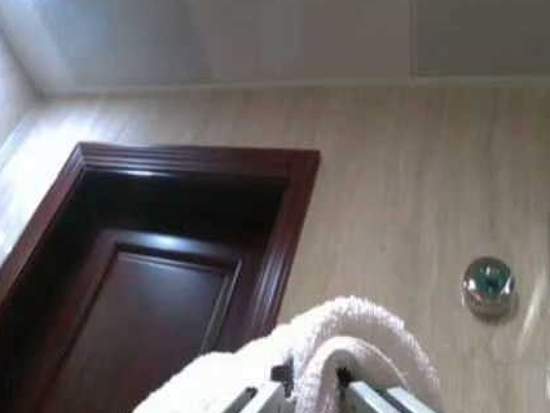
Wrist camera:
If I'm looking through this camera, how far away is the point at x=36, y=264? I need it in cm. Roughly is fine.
118
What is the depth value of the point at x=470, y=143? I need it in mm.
981
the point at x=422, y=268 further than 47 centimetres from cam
Yes
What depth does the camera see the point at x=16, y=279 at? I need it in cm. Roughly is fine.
113
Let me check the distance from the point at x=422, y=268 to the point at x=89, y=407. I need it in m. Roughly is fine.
0.81
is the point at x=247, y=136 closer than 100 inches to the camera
Yes
